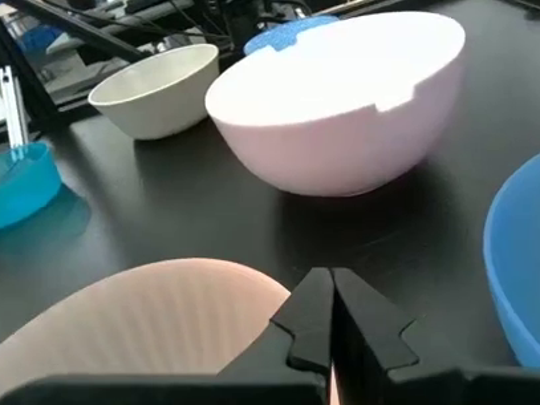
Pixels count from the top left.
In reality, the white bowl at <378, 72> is 15 cm wide.
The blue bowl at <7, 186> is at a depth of 45 cm.
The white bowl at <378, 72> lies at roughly 36 cm from the camera.
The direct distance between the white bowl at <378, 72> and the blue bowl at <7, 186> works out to 39 cm.
